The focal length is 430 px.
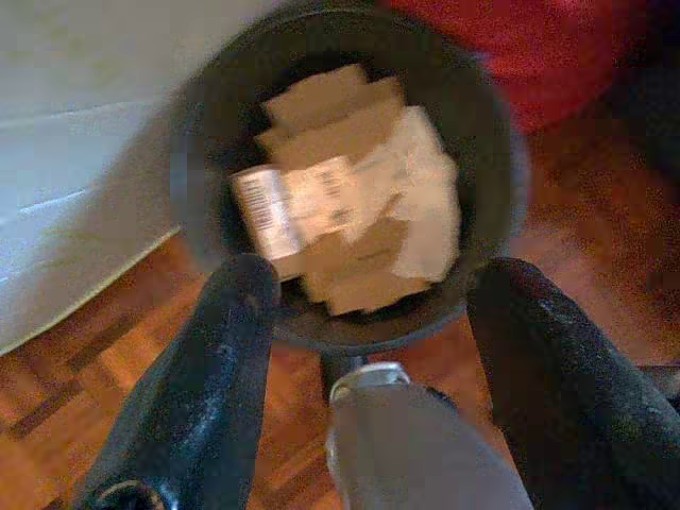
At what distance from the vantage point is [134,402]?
6.1cm

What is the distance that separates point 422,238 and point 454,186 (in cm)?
6.0

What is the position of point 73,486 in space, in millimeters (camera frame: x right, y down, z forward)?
(-408, 346, 641)

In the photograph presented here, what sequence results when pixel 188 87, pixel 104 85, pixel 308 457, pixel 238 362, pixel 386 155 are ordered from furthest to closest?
pixel 308 457, pixel 386 155, pixel 188 87, pixel 104 85, pixel 238 362

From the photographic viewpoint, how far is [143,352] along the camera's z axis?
63.1cm

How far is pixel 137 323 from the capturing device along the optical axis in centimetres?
63.2

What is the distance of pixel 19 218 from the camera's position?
14.61 inches

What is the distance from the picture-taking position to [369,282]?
422mm

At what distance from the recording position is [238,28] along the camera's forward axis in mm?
354

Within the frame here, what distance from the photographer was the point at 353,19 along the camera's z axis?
35.7 centimetres

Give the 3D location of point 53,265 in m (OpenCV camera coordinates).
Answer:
(-0.328, 0.010, 0.479)

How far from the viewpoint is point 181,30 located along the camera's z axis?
322 millimetres

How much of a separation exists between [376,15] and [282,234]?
0.220 m

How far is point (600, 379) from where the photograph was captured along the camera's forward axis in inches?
2.41

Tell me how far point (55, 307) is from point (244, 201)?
0.351 meters

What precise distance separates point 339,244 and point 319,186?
6.4 cm

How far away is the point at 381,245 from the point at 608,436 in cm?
37.8

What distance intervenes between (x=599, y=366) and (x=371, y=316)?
34.0 cm

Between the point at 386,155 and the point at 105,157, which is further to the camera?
the point at 386,155

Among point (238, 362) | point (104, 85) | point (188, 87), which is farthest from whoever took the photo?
point (188, 87)

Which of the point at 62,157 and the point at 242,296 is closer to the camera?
the point at 242,296

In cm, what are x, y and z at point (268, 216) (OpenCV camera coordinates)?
(-7.9, -4.1, 44.3)

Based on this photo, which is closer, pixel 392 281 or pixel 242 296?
pixel 242 296
